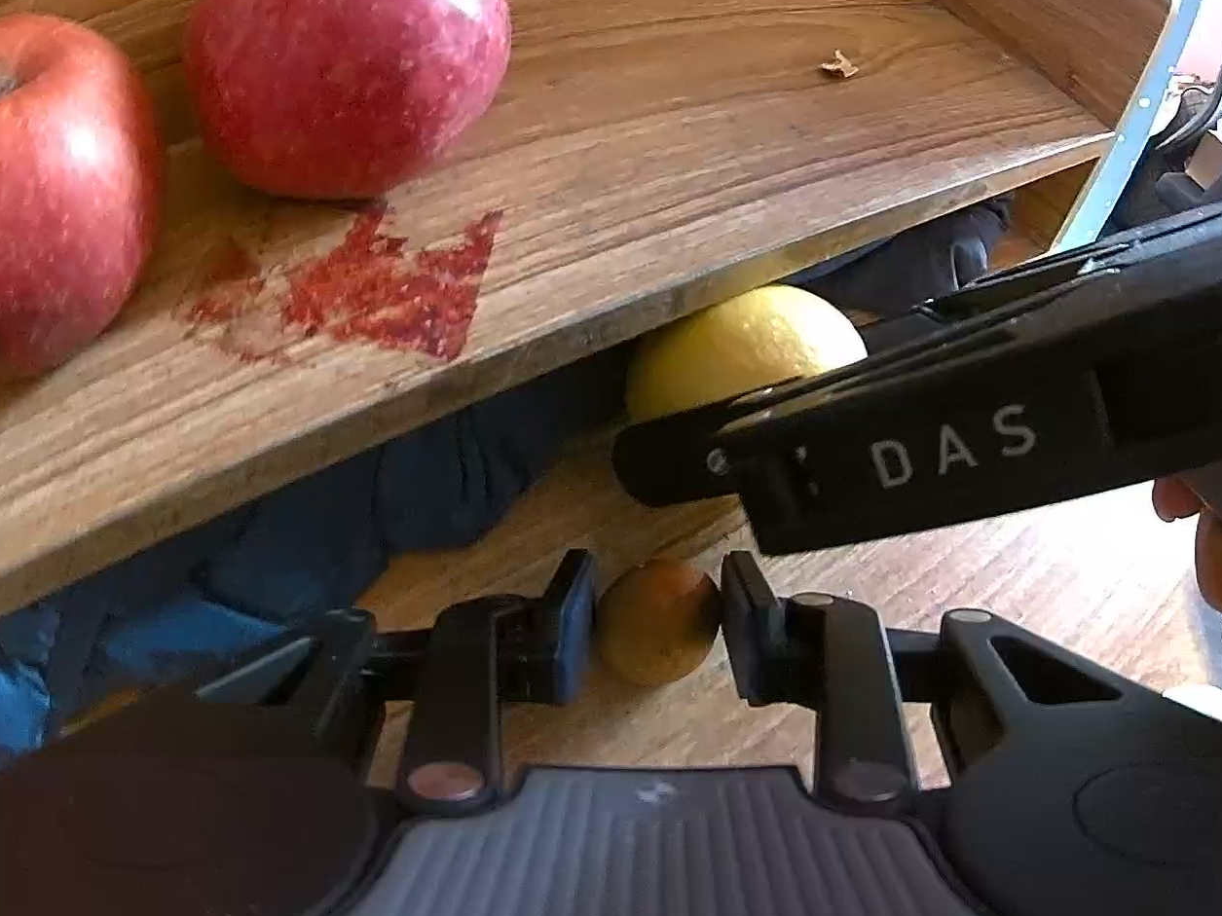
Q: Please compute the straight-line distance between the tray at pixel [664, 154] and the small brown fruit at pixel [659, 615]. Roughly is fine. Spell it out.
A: eleven centimetres
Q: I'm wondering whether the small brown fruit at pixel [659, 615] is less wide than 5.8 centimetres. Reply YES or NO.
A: YES
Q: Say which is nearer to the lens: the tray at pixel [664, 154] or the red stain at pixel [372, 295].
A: the red stain
